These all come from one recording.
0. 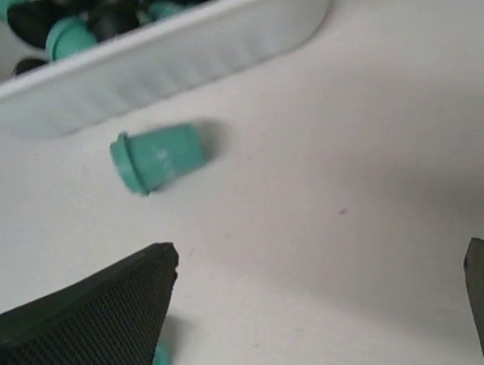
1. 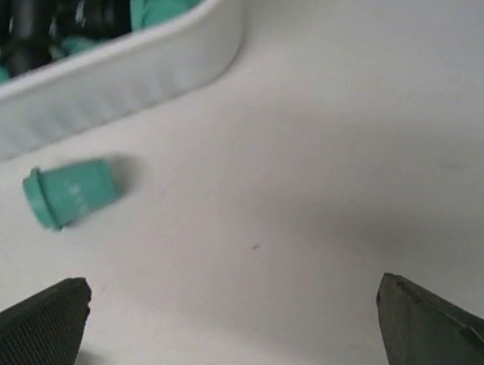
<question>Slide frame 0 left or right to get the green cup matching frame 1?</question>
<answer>left</answer>
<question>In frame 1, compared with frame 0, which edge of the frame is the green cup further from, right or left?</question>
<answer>right</answer>
